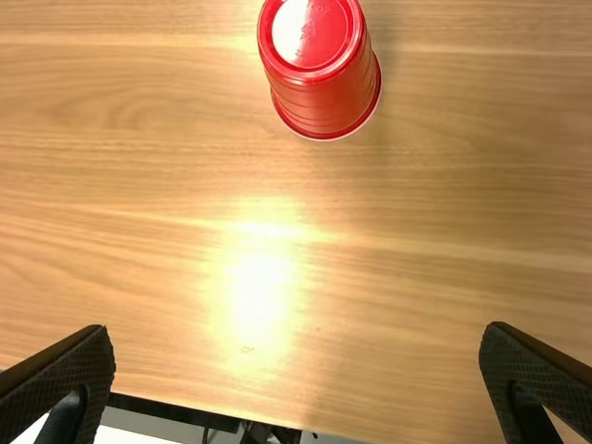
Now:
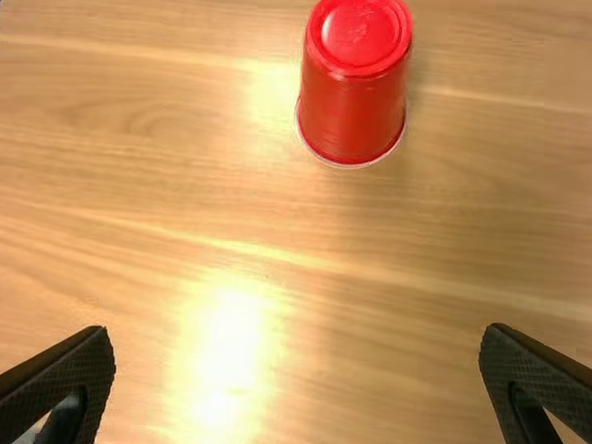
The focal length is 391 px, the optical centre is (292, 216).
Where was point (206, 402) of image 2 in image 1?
[225, 360]
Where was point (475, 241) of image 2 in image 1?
[454, 202]
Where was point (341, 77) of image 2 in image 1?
[301, 82]
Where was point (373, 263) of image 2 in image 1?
[359, 231]
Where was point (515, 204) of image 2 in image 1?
[495, 161]
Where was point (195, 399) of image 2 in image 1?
[216, 358]
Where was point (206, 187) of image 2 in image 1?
[196, 173]
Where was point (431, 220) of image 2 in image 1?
[411, 185]
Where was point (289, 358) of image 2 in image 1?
[290, 320]
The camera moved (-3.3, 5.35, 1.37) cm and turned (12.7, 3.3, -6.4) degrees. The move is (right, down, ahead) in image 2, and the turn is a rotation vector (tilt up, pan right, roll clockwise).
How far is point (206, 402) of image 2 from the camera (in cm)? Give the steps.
Match in image 1: (225, 360)
Lens distortion: small
With the camera's turn undone = (225, 360) rotated by (-12.7, -3.3, 6.4) degrees = (169, 461)
Parallax in y = 461 - 402 = 59 px
Pixels from centre = 461 - 216 = 245 px
Depth = (focal length · move down - pixels from centre · move ahead) / parallax = (391 · 5.35 - 245 · 1.37) / 59 = (2091.85 - 335.65) / 59 = 1756.2 / 59 = 29.8 cm
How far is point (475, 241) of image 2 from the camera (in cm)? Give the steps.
Match in image 1: (454, 202)
Lens distortion: small
With the camera's turn undone = (454, 202) rotated by (-12.7, -3.3, 6.4) degrees = (427, 306)
Parallax in y = 306 - 241 = 65 px
Pixels from centre = 306 - 216 = 90 px
Depth = (focal length · move down - pixels from centre · move ahead) / parallax = (391 · 5.35 - 90 · 1.37) / 65 = (2091.85 - 123.3) / 65 = 1968.55 / 65 = 30.3 cm
